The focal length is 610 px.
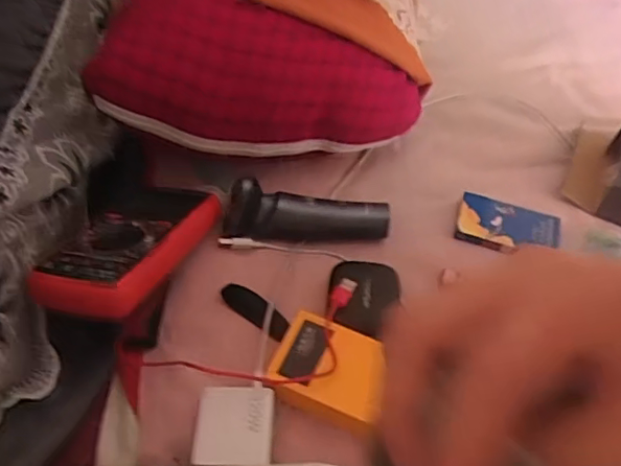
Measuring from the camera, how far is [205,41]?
537 mm

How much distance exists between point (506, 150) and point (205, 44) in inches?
14.24

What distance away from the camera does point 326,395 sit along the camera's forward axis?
0.475 meters

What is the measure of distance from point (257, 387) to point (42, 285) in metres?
0.179

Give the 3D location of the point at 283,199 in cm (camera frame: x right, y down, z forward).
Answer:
(-2.6, -3.3, 59.2)

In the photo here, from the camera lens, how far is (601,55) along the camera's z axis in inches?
33.08

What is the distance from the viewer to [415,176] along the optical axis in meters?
0.661

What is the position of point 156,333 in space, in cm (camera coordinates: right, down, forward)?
(-13.3, 8.7, 52.9)

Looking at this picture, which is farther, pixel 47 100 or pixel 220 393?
pixel 47 100

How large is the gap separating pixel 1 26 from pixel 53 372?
0.941 feet

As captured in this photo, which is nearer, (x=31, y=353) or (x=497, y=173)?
(x=31, y=353)

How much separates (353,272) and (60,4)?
0.416 meters

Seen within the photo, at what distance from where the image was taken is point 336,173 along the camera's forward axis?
0.658m

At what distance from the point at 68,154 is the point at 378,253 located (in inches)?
11.59

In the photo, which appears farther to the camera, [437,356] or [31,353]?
[31,353]

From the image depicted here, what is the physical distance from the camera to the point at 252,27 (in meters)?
0.545

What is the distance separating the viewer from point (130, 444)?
0.487 m

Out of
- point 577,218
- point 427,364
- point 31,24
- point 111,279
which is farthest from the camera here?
point 577,218

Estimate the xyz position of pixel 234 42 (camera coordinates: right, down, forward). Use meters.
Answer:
(-0.067, -0.168, 0.541)

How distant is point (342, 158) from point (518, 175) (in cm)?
19.8

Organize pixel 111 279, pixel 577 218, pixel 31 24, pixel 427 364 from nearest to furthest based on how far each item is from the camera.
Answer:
1. pixel 427 364
2. pixel 111 279
3. pixel 31 24
4. pixel 577 218

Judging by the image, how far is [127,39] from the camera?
1.740ft

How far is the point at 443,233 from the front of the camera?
0.617m
